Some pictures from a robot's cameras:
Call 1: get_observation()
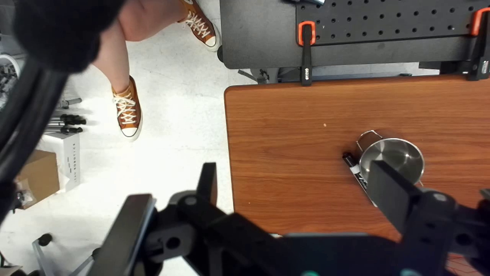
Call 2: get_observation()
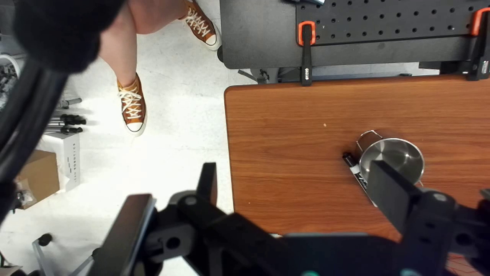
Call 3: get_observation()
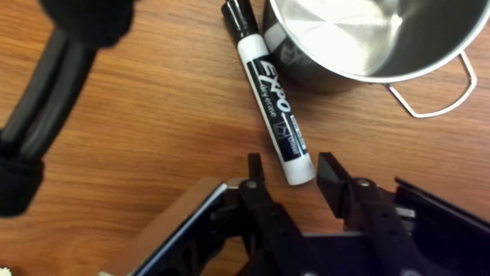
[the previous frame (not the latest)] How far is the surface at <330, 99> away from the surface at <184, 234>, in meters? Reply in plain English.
Straight-line distance, the surface at <330, 99> to the surface at <184, 234>: 0.47 meters.

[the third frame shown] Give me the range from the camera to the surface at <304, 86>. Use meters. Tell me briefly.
The scene depth at the surface at <304, 86> is 0.19 meters.

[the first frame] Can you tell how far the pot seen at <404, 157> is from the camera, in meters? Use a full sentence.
The pot seen at <404, 157> appears at a camera distance of 0.51 meters.

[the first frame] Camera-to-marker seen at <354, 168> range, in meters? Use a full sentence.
The range from the camera to the marker seen at <354, 168> is 0.53 meters.

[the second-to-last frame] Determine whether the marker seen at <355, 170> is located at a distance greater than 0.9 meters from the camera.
no

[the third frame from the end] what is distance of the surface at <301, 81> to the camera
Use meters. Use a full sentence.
The range from the camera to the surface at <301, 81> is 0.52 meters.

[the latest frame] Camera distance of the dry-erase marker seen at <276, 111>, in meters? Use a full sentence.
By my estimate, the dry-erase marker seen at <276, 111> is 0.17 meters from the camera.

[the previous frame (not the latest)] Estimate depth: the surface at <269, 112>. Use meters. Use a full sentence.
The z-distance from the camera to the surface at <269, 112> is 0.56 meters.

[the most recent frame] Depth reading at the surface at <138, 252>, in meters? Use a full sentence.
The surface at <138, 252> appears at a camera distance of 0.08 meters.

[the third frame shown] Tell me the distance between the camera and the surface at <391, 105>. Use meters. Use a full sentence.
The camera is separated from the surface at <391, 105> by 0.19 meters.

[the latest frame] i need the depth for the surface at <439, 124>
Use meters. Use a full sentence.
By my estimate, the surface at <439, 124> is 0.19 meters from the camera.

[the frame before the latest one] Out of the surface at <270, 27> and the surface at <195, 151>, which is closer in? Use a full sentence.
Between the surface at <270, 27> and the surface at <195, 151>, the one closer to the camera is the surface at <270, 27>.

